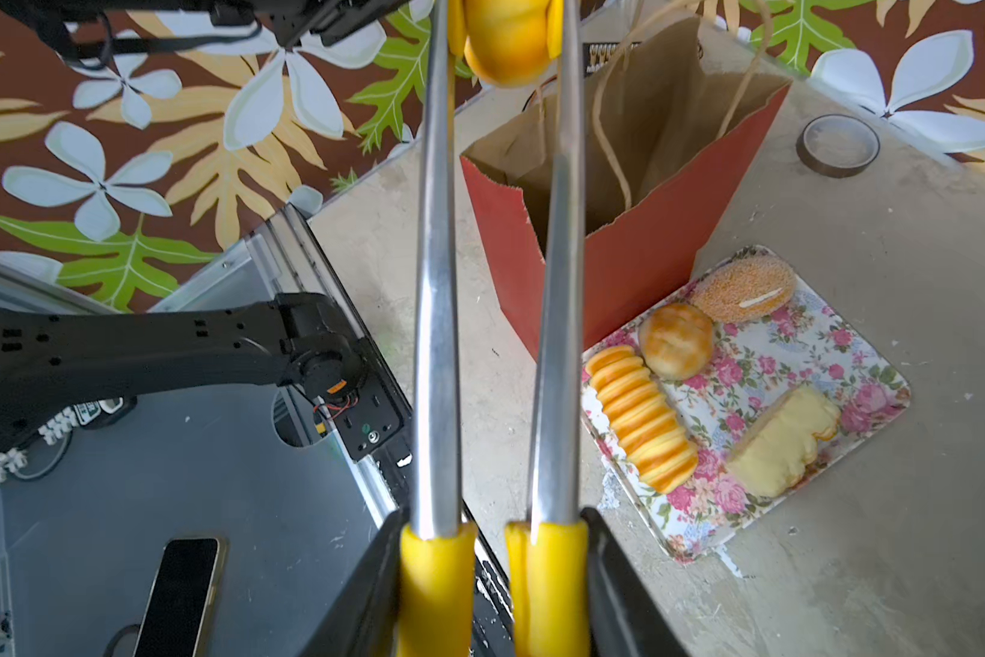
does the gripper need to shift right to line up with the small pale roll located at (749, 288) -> yes
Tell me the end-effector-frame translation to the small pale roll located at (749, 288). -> right by 27.8 centimetres, then down by 9.5 centimetres, then forward by 33.5 centimetres
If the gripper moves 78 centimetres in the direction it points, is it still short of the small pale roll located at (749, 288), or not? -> no
